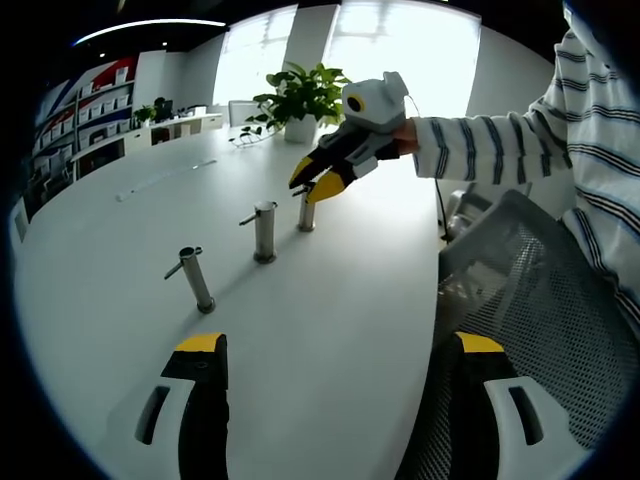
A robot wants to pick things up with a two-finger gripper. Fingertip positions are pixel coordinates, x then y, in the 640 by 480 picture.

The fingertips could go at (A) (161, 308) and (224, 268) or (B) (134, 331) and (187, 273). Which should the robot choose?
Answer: A

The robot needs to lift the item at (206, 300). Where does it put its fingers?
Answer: [[175, 281], [216, 280]]

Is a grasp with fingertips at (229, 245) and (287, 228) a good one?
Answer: Yes

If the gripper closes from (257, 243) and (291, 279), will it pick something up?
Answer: No

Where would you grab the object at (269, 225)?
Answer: [[245, 228], [277, 242]]

